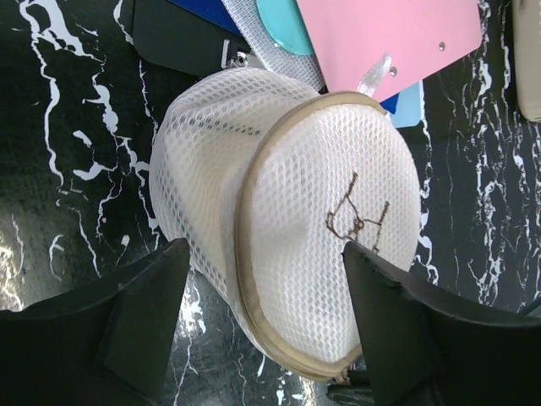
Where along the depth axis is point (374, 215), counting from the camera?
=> From the lens, point (374, 215) is about 195 millimetres away.
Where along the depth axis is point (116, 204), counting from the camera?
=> From the lens, point (116, 204) is about 209 millimetres away.
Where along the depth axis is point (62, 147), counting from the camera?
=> From the lens, point (62, 147) is about 192 millimetres away.
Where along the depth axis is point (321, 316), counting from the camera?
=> From the lens, point (321, 316) is about 179 millimetres away.
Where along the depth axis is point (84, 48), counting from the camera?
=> From the lens, point (84, 48) is about 193 millimetres away.
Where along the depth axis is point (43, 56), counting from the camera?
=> From the lens, point (43, 56) is about 184 millimetres away.
